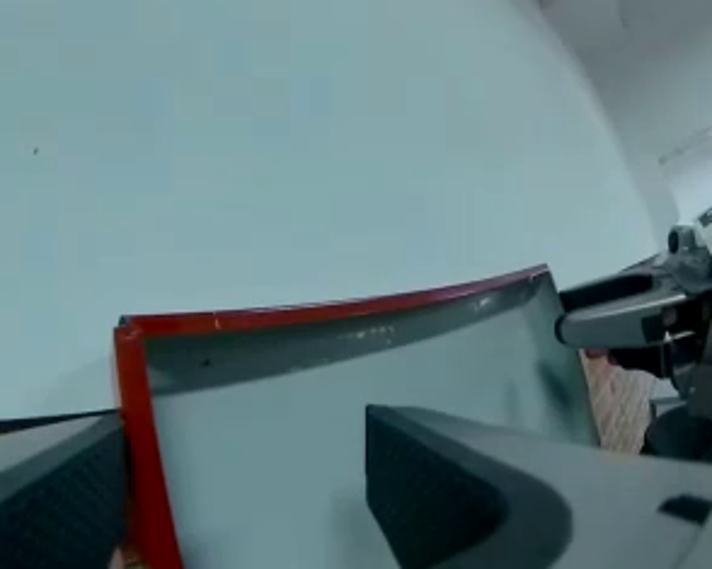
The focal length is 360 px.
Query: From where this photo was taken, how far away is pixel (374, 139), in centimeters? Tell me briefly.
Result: The z-distance from the camera to pixel (374, 139) is 26.3 cm.
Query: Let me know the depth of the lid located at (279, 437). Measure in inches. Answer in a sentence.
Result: Measured from the camera, the lid located at (279, 437) is 5.1 in away.
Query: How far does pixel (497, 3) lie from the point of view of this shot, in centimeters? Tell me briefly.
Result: The range from the camera to pixel (497, 3) is 86.9 cm.
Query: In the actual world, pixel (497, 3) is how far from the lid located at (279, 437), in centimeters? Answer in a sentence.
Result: In the real scene, pixel (497, 3) and the lid located at (279, 437) are separated by 120.1 cm, point to point.
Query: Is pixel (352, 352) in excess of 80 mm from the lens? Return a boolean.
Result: True
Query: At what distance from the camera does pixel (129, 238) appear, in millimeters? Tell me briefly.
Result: Looking through the camera, pixel (129, 238) is about 130 mm away.
